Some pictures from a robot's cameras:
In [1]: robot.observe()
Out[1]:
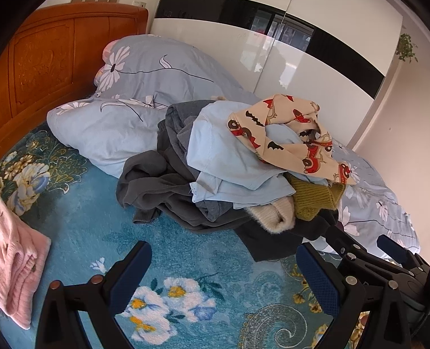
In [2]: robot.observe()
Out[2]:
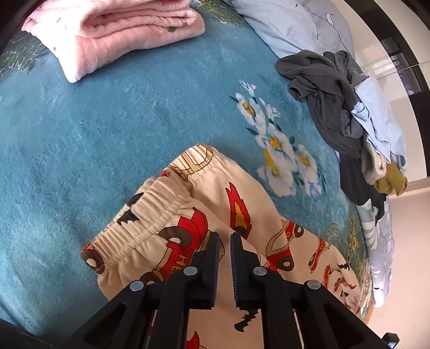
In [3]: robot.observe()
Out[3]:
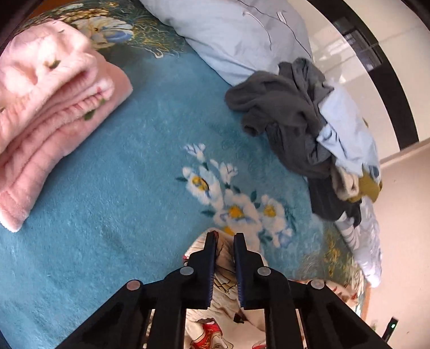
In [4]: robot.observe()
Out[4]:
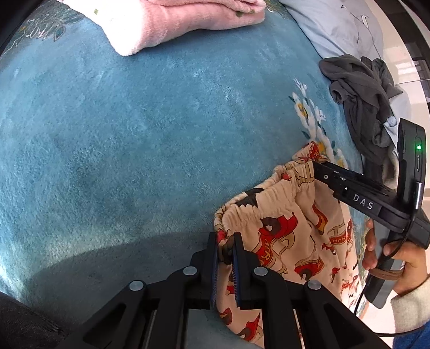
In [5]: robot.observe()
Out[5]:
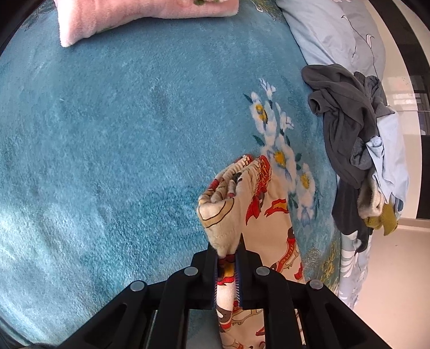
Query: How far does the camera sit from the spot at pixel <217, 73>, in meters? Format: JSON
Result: {"value_m": 0.170}
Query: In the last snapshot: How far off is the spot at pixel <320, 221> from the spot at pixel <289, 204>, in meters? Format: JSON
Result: {"value_m": 0.129}
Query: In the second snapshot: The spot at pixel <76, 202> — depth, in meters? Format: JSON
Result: {"value_m": 0.109}
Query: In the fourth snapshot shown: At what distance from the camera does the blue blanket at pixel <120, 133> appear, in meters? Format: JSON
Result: {"value_m": 0.108}
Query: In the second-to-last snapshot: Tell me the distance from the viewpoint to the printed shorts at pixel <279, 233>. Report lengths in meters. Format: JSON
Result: {"value_m": 0.144}
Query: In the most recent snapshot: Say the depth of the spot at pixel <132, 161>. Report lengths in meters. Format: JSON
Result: {"value_m": 0.122}
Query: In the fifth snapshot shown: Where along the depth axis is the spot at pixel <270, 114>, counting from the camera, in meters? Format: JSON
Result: {"value_m": 0.219}
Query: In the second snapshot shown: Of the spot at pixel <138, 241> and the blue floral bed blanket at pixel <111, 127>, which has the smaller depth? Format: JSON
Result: {"value": "spot at pixel <138, 241>"}
